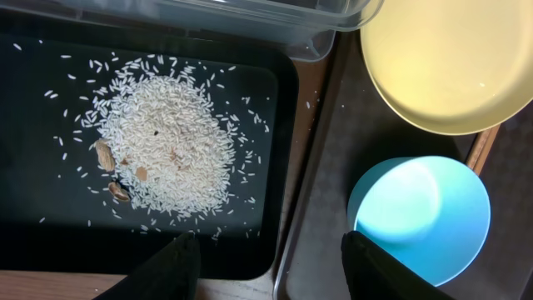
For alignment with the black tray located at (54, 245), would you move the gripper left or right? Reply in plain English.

For alignment with the black tray located at (54, 245), the direction of travel is left.

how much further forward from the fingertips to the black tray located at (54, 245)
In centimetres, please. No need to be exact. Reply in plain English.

The gripper's remaining advance to be level with the black tray located at (54, 245) is 11 cm.

